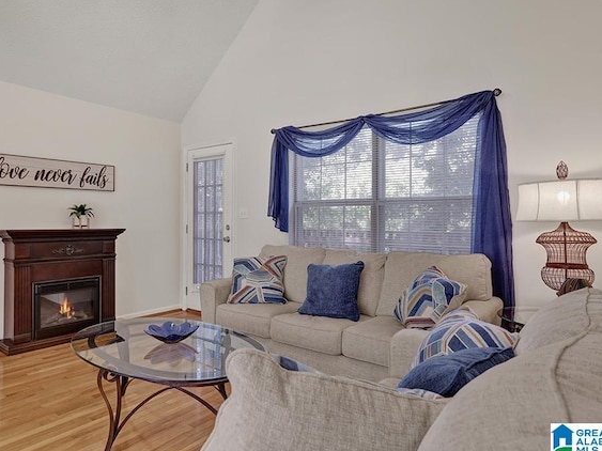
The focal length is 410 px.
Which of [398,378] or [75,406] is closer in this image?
[398,378]

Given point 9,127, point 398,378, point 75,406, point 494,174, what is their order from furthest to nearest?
point 9,127
point 494,174
point 75,406
point 398,378

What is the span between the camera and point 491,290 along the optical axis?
9.54 ft

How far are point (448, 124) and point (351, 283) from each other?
4.78 ft

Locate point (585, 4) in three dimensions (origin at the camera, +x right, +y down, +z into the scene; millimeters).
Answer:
(1874, -1457, 2773)

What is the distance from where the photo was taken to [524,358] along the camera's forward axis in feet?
1.95

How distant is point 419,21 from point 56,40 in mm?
3247

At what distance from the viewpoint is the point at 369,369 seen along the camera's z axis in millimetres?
2599

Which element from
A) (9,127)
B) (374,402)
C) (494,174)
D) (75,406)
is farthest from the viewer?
(9,127)

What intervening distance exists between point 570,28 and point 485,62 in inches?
21.2

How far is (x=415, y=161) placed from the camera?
140 inches

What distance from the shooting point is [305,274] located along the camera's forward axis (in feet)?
11.6

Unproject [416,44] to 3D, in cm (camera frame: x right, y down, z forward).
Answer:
(97, -152, 348)

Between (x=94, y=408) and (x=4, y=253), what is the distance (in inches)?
83.3

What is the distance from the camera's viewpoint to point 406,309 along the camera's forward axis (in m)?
2.69

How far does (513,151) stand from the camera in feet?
10.1

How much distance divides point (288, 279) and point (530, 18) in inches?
106

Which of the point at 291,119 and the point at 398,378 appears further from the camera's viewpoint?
the point at 291,119

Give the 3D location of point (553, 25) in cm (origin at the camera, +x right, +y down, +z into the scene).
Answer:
(174, -138, 289)

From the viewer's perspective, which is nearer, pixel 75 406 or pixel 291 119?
pixel 75 406

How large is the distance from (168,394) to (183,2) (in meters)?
3.58

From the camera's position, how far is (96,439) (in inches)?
86.2

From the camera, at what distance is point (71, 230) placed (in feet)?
13.0
